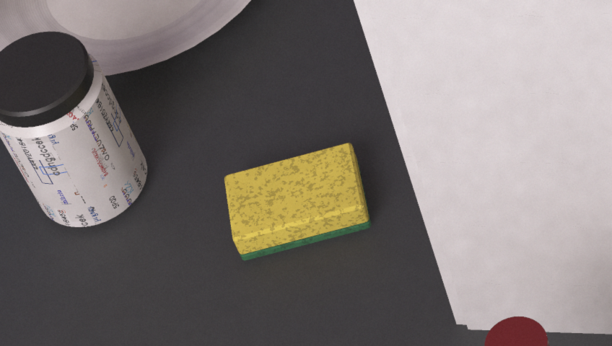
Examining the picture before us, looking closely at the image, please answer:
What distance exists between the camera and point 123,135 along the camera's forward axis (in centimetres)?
120.6

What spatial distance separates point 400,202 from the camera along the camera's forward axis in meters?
1.186

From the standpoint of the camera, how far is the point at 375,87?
1.254 metres

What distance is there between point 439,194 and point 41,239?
0.350 meters

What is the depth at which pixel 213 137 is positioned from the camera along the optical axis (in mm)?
1262

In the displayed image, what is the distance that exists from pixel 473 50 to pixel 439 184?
0.117 meters

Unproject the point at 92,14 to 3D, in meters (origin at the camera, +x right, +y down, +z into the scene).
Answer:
(-0.162, -0.120, 1.364)

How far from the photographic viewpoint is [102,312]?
1188 mm

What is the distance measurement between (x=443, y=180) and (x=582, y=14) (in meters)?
0.161

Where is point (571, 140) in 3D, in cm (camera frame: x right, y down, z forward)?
(13.9, -1.7, 94.4)

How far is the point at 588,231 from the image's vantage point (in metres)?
1.006

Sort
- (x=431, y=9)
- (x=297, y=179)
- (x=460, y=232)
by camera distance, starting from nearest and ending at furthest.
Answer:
(x=431, y=9) → (x=460, y=232) → (x=297, y=179)

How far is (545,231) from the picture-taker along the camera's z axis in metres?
1.014

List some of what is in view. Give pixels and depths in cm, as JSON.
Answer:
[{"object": "jar", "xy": [67, 130], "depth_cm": 115.9}]

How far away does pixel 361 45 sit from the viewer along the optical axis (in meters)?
1.282

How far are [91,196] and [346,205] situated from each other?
0.576 ft

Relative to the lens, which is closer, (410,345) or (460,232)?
(460,232)

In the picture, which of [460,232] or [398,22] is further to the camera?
[460,232]
